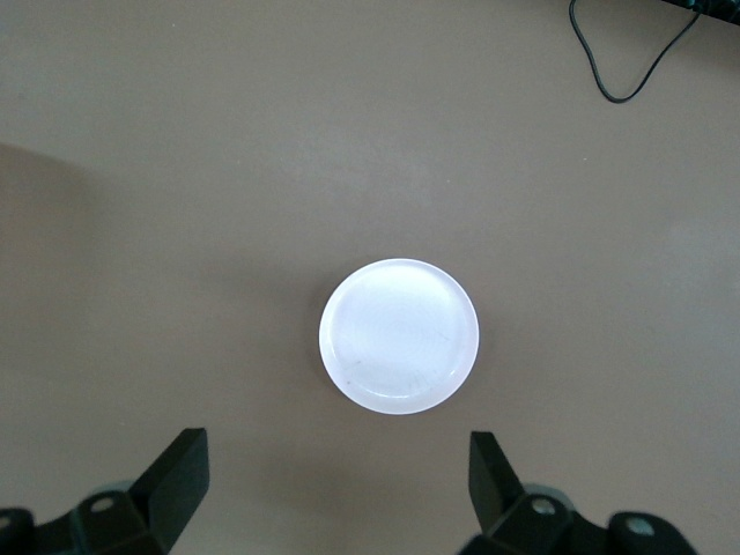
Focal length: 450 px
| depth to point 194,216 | 51.8 cm. |
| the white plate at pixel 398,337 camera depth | 53.0 cm. |
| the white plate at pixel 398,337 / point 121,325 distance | 33.1 cm. |
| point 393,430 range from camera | 55.2 cm. |
